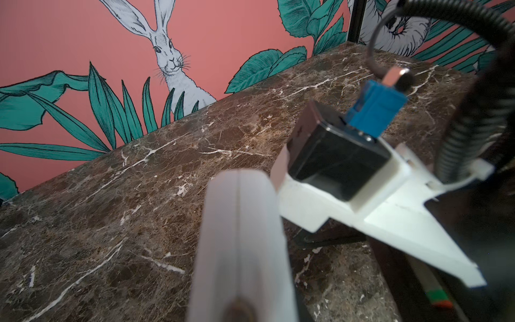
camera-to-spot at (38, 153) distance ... 18 inches
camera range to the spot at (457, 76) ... 17 inches
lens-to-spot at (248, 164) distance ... 15 inches
